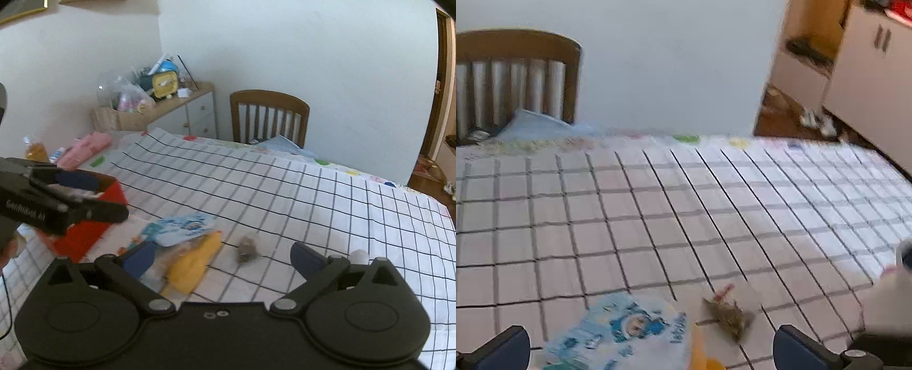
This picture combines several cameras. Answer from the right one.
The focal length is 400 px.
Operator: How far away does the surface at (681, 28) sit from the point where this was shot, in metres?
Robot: The surface at (681, 28) sits 1.188m from the camera.
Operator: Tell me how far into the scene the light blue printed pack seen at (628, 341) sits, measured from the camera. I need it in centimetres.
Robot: The light blue printed pack seen at (628, 341) appears at a camera distance of 25.7cm.
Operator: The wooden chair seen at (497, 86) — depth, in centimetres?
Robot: The range from the camera to the wooden chair seen at (497, 86) is 100.7cm.
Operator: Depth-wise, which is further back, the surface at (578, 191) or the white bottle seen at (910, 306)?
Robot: Of the two, the surface at (578, 191) and the white bottle seen at (910, 306), the farther is the surface at (578, 191).
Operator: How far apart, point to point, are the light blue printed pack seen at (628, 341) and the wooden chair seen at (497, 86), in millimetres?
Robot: The distance of the light blue printed pack seen at (628, 341) from the wooden chair seen at (497, 86) is about 971mm.
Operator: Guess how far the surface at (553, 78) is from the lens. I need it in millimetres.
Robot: The range from the camera to the surface at (553, 78) is 1004mm.
